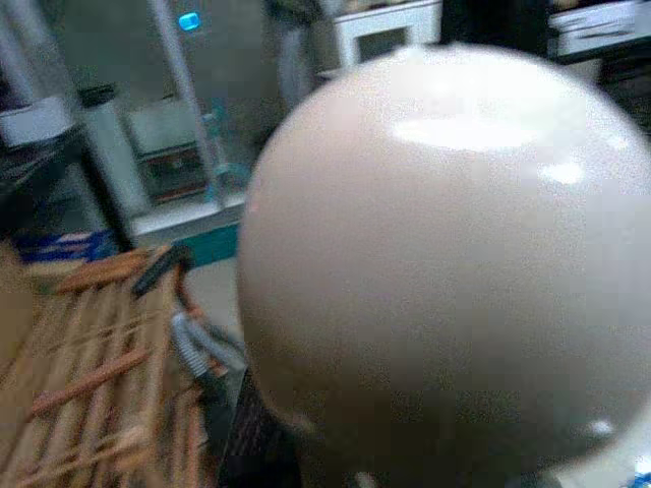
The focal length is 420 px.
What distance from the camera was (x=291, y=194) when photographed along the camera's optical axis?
0.06m

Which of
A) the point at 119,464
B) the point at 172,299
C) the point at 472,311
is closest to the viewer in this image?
the point at 472,311

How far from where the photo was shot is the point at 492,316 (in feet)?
0.16

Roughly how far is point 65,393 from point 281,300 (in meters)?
0.58

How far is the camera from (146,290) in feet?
2.25

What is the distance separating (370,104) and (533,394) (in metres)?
0.04

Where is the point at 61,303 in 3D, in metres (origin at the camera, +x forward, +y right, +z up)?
(0.716, -0.463, -0.104)

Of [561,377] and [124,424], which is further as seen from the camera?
[124,424]

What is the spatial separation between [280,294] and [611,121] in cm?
5.6

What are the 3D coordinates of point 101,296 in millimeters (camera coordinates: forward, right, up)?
(715, -394, -92)

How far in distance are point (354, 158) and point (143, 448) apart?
506mm

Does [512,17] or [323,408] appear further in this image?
[512,17]

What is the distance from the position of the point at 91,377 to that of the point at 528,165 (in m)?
0.60

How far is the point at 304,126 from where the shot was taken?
0.212ft

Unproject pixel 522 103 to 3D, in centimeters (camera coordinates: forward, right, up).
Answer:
(5.8, 2.7, 2.0)

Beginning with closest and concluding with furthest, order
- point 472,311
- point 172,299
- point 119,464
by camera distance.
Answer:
point 472,311, point 119,464, point 172,299

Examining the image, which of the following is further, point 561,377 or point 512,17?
point 512,17

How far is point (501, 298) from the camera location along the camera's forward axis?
5.0 centimetres

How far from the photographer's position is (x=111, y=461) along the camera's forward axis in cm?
44.4

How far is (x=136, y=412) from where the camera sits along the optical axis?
0.49 meters

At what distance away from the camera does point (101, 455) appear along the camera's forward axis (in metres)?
0.44

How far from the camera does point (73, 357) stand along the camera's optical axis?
1.927 feet
